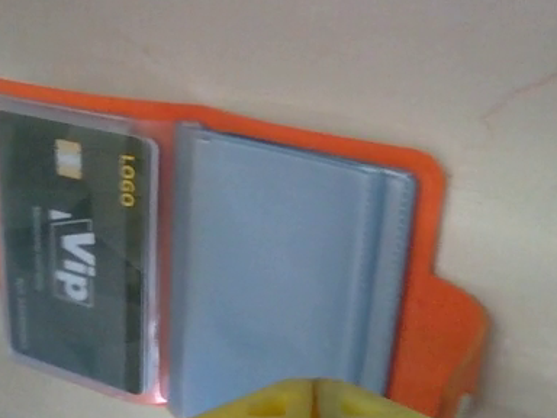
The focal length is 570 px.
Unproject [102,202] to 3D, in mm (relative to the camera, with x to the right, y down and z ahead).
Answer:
(-52, -2, 170)

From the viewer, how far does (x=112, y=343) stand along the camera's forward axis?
0.185 meters

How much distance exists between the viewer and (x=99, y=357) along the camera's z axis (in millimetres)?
189

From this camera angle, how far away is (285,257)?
0.152 m

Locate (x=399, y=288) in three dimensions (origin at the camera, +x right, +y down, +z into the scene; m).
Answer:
(0.030, 0.020, 0.141)

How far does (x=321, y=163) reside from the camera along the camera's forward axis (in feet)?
0.466

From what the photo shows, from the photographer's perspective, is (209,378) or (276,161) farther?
(209,378)

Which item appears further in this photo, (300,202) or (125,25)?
(125,25)

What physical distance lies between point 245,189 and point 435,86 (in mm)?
55

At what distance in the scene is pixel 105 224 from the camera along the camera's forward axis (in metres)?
0.172

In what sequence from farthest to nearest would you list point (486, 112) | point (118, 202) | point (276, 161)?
point (118, 202) > point (276, 161) > point (486, 112)

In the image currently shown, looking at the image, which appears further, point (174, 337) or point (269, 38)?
point (174, 337)

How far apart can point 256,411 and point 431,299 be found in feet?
0.233

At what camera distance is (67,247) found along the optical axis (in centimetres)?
18.1

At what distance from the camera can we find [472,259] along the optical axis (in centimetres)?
13.2

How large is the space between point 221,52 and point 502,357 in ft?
0.349

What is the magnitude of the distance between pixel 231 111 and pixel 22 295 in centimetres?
10.1

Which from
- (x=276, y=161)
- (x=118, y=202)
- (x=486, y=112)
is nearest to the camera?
(x=486, y=112)

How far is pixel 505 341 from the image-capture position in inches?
5.22

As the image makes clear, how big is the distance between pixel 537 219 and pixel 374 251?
1.52 inches

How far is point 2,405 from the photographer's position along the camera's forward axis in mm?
264

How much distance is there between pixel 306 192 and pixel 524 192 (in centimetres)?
5.2

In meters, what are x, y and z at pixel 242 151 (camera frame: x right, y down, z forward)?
(-0.009, -0.015, 0.149)
